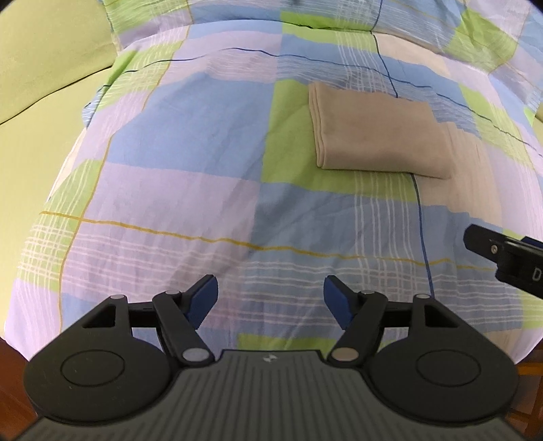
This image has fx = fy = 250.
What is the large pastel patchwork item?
It is a large cloth, like a bedspread or quilt, spread out flat.
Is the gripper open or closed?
Open
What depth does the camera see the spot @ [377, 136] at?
0.249 metres
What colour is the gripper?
Black
